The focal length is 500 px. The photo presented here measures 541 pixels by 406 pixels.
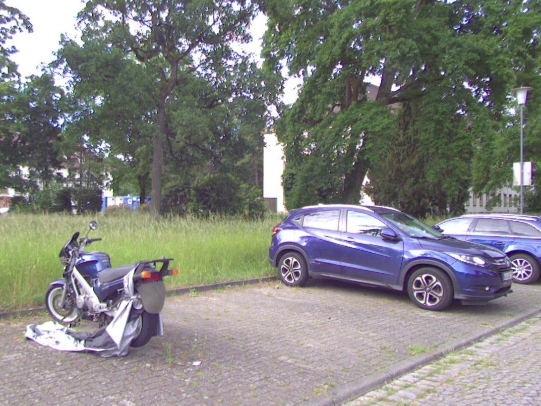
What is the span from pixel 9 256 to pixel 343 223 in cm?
579

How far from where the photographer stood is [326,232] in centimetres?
959

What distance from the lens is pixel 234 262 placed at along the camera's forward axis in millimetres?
10756

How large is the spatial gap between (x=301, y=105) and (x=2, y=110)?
93.9 ft

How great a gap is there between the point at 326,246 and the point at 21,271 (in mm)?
5364

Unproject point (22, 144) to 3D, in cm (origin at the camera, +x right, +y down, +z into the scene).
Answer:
(-2378, -543, 4496)

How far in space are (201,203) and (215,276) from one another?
2508 cm

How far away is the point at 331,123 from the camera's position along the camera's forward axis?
3215 centimetres

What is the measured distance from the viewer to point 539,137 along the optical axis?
55606 mm

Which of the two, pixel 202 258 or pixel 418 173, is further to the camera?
pixel 418 173

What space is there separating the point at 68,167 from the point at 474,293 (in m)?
44.7

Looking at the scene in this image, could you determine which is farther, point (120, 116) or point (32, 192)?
point (32, 192)

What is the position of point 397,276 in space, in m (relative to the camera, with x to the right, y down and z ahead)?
(2.04, 1.16, 8.75)

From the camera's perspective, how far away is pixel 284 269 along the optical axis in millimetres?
10192

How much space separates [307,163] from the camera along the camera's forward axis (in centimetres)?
3213

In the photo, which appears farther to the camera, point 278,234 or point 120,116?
point 120,116

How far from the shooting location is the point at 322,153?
95.5 ft

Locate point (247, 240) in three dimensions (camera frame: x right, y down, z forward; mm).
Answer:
(-549, 819, 11547)

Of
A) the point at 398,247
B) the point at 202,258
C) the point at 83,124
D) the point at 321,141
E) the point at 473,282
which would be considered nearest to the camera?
the point at 473,282

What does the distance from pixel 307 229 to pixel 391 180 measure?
42.5 meters

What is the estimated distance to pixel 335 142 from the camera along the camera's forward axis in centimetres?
2878

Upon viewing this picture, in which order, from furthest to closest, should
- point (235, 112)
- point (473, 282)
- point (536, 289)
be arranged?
point (235, 112) > point (536, 289) > point (473, 282)

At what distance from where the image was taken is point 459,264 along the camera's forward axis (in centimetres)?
818
